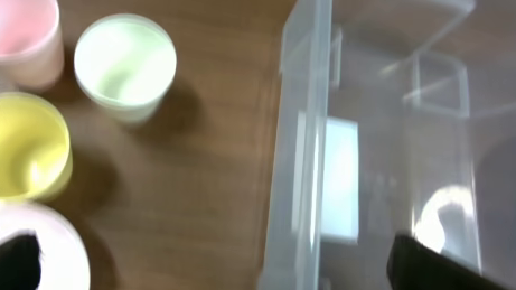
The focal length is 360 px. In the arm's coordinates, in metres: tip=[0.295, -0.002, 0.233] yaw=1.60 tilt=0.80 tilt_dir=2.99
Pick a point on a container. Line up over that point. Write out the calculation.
Container: pixel (425, 113)
Going straight down, the gripper lands at: (161, 245)
Error right in the image ≈ 0.297 m
Error up in the image ≈ 0.149 m
Image right, in the arm's axes = (cos(yaw), sin(yaw)) = (cos(1.60), sin(1.60)) = (-0.029, 1.000)
Image up, in the arm's axes = (-sin(yaw), cos(yaw)) = (-1.000, -0.029)
Move = error right × image right + error up × image up = 0.297 × (-0.029, 1.000) + 0.149 × (-1.000, -0.029) = (-0.158, 0.293) m
New position = tip + move = (0.295, -0.002) + (-0.158, 0.293) = (0.137, 0.291) m
Distance to move = √((-0.158)² + 0.293²) = 0.333 m
Lined up already (within 0.02 m)? 0.333 ≥ 0.02, so no
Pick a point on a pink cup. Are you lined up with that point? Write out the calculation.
Pink cup: pixel (3, 10)
Going straight down, the gripper lands at: (161, 245)
Error right in the image ≈ -0.150 m
Error up in the image ≈ 0.191 m
Image right, in the arm's axes = (cos(yaw), sin(yaw)) = (cos(1.60), sin(1.60)) = (-0.029, 1.000)
Image up, in the arm's axes = (-sin(yaw), cos(yaw)) = (-1.000, -0.029)
Move = error right × image right + error up × image up = -0.150 × (-0.029, 1.000) + 0.191 × (-1.000, -0.029) = (-0.187, -0.156) m
New position = tip + move = (0.295, -0.002) + (-0.187, -0.156) = (0.108, -0.158) m
Distance to move = √((-0.187)² + (-0.156)²) = 0.244 m
Lined up (within 0.02 m)? 0.244 ≥ 0.02, so no
